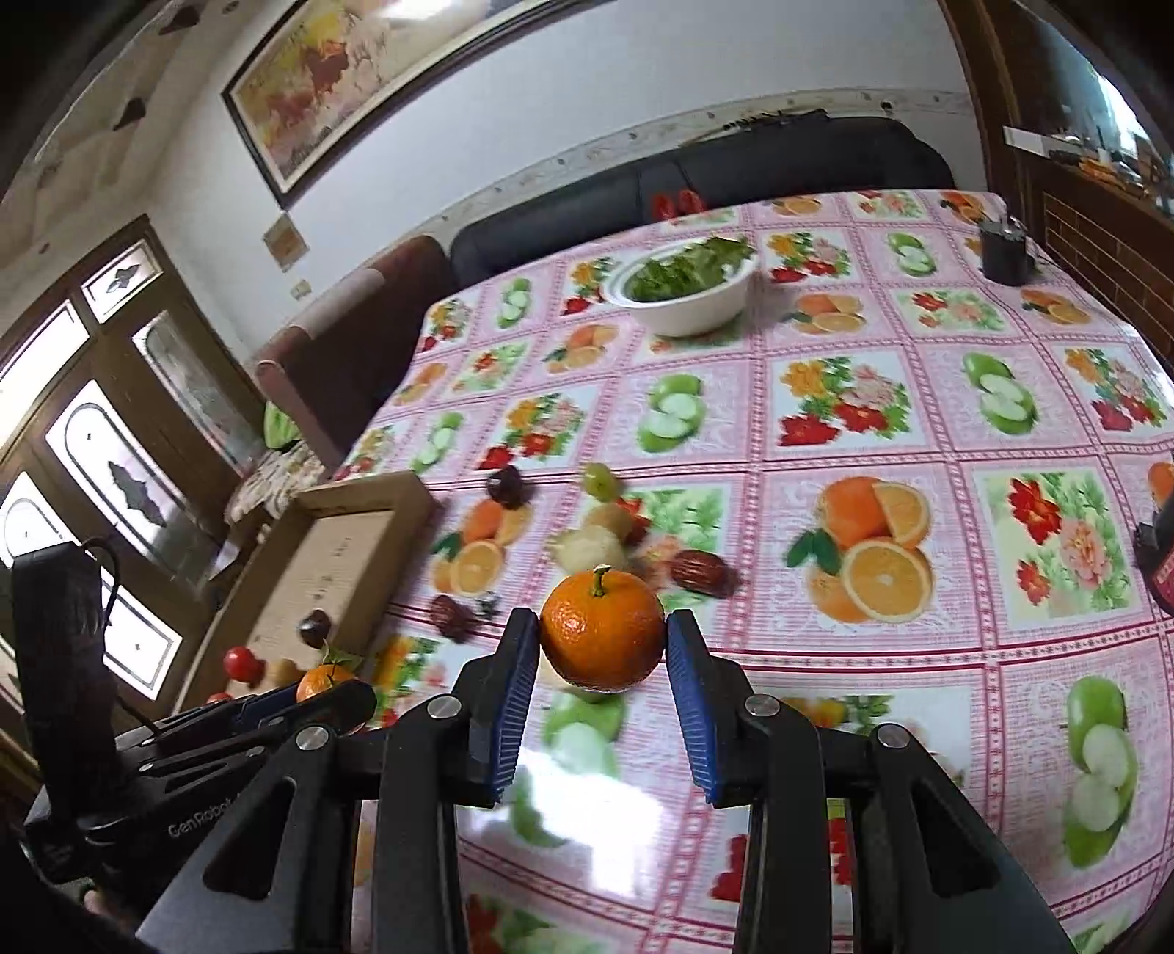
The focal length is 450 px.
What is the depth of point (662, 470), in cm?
28.7
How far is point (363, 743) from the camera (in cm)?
6.6
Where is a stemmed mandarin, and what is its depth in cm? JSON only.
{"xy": [602, 639], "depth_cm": 11.6}
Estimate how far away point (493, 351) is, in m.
0.531
